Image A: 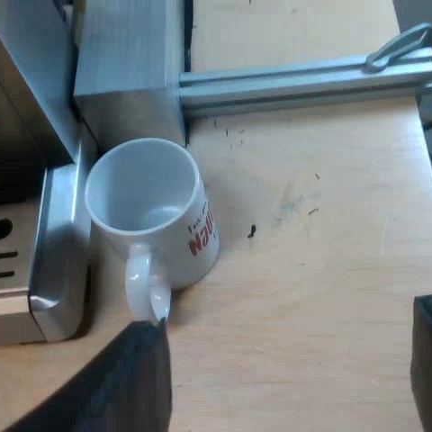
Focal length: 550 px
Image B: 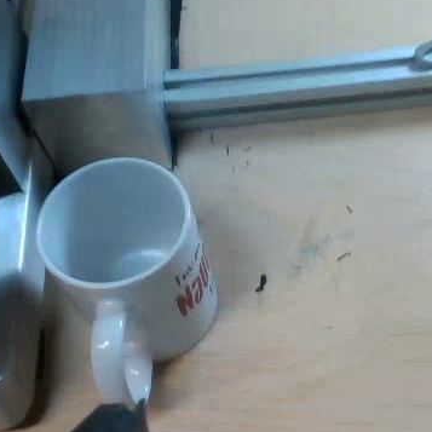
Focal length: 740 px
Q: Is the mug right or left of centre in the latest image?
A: left
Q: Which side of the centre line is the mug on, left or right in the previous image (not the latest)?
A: left
